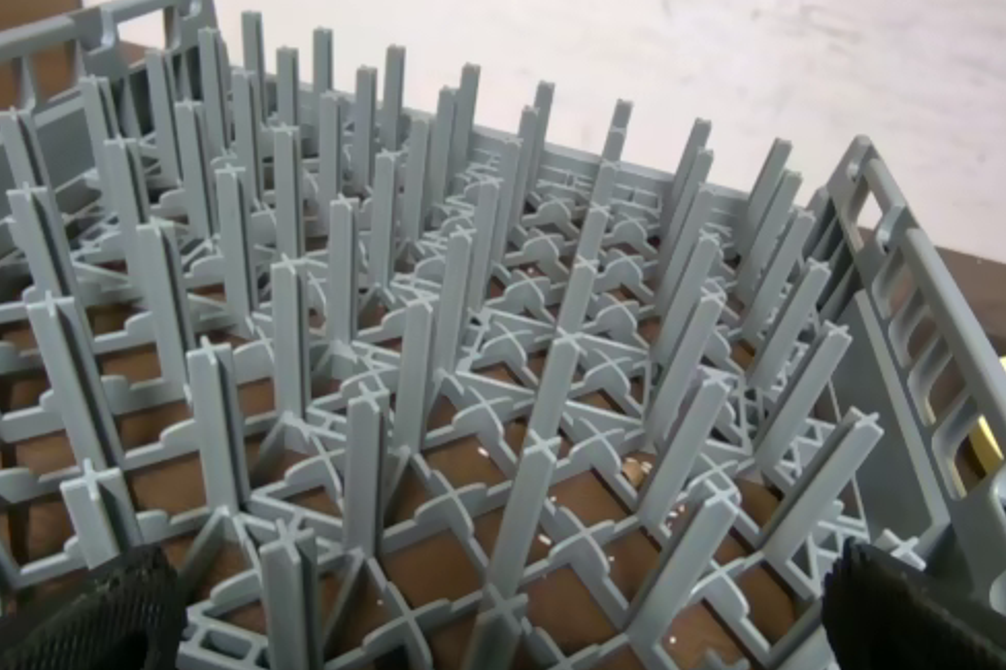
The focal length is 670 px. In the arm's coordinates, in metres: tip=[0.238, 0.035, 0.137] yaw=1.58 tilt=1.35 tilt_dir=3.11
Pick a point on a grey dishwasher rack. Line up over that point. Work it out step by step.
Grey dishwasher rack: at (448, 388)
Where the gripper would land: below the picture
Error right in the picture ≈ 0.000 m
Error up in the picture ≈ 0.190 m
Picture right, in the arm's axes = (cos(yaw), sin(yaw)) = (cos(1.58), sin(1.58)) = (-0.009, 1.000)
Picture up, in the arm's axes = (-sin(yaw), cos(yaw)) = (-1.000, -0.009)
Move = error right × picture right + error up × picture up = 0.000 × (-0.009, 1.000) + 0.190 × (-1.000, -0.009) = (-0.190, -0.002) m
Target = tip + move = (0.238, 0.035) + (-0.190, -0.002) = (0.048, 0.033) m
Length of the move = √((-0.190)² + (-0.002)²) = 0.190 m
Lined up before the move (within 0.02 m)? 0.190 ≥ 0.02, so no
